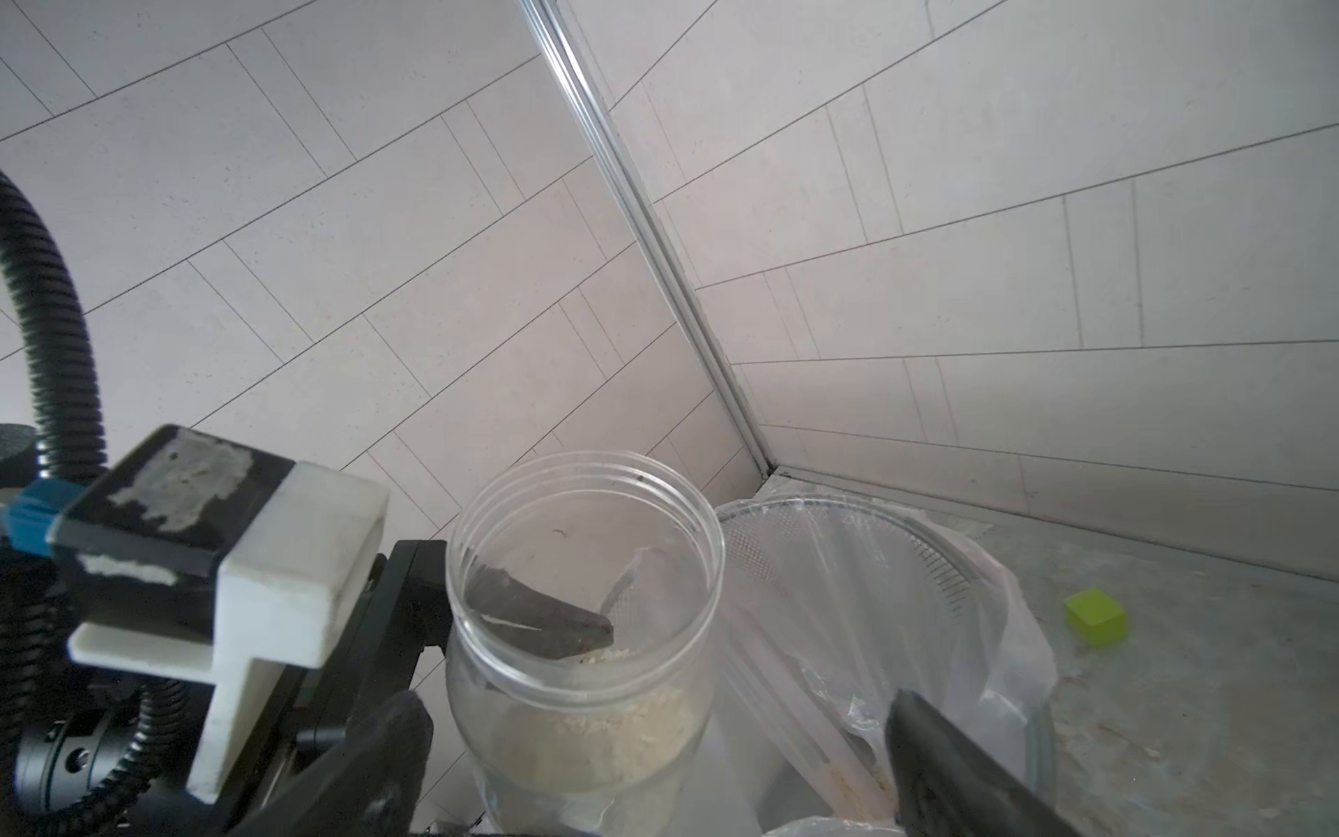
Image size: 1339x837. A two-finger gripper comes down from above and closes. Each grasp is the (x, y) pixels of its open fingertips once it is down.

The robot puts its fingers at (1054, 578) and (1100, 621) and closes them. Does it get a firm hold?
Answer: No

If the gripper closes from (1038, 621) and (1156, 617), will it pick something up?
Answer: Yes

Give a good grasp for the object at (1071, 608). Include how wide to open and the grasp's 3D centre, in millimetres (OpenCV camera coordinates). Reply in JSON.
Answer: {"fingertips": [[1065, 636], [1127, 612]], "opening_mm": 52, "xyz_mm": [399, 150, 417]}

